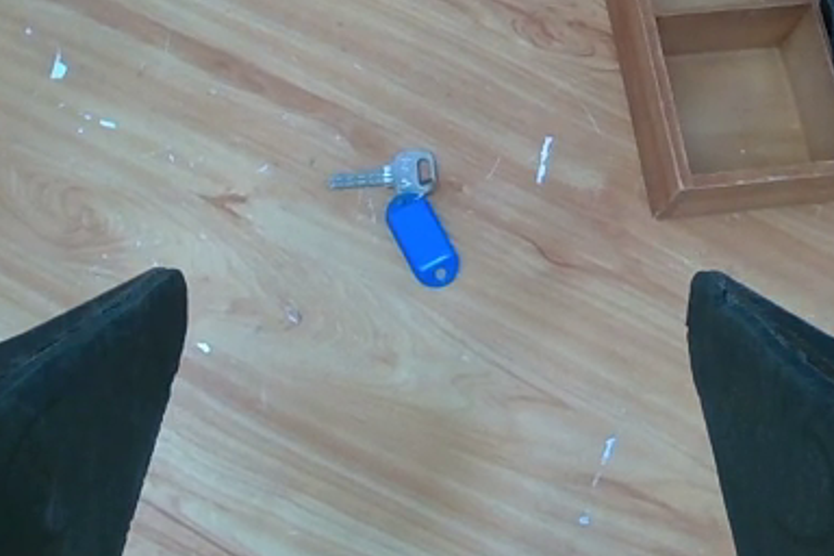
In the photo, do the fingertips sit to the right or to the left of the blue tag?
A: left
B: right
B
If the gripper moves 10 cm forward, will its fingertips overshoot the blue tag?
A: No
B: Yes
A
